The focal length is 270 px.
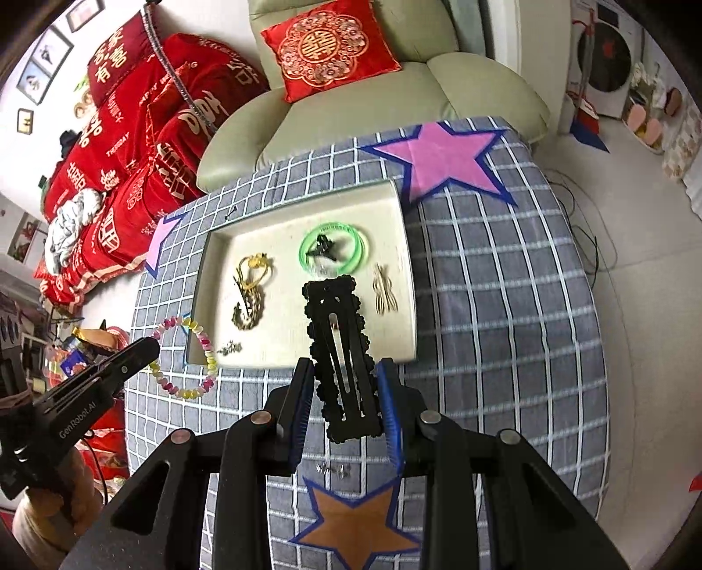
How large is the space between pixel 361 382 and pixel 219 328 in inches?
11.69

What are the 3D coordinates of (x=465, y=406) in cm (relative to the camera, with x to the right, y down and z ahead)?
(11.6, 10.3, 22.7)

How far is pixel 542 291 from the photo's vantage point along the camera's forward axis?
0.234m

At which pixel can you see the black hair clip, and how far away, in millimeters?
[345,351], 118 millimeters

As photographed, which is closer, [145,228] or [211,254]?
[211,254]

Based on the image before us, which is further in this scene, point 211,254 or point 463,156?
point 211,254

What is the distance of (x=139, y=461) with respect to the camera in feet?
1.079

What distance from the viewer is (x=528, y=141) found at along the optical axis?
39.4cm

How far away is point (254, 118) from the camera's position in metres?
0.687

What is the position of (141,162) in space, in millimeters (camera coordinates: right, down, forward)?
(-1179, -796, 1088)

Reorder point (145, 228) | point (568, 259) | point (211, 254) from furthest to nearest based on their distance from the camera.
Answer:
point (145, 228), point (211, 254), point (568, 259)

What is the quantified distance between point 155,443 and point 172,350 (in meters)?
0.174

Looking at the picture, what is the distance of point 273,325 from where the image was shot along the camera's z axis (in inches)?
12.62

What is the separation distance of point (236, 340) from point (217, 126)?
970 mm

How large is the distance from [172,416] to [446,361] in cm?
40.1

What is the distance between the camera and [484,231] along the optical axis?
278 millimetres

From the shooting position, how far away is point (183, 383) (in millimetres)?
346

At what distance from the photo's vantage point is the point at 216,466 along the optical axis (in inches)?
2.41
